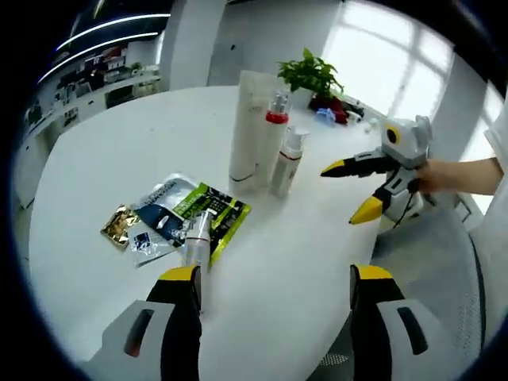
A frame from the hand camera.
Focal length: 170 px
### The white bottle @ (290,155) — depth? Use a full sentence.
The camera sees the white bottle @ (290,155) at a depth of 232 millimetres.

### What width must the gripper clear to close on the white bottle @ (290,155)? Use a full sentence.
The real-world width of the white bottle @ (290,155) is close to 31 millimetres.

